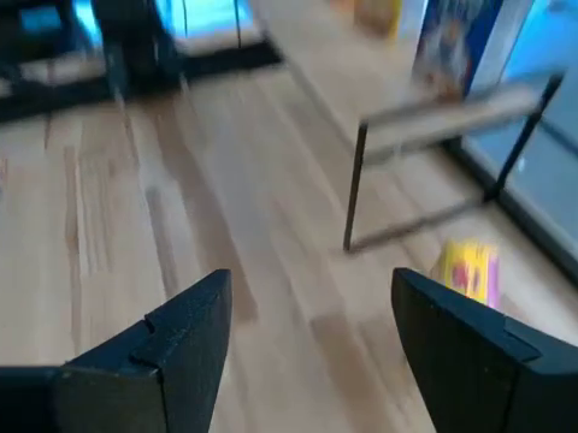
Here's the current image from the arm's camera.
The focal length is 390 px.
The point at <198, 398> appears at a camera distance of 3 inches.
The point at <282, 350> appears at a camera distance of 15 inches.
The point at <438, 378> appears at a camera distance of 3 inches.
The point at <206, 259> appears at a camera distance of 18 inches.
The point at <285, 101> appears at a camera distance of 25 inches.
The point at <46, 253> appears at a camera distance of 18 inches.
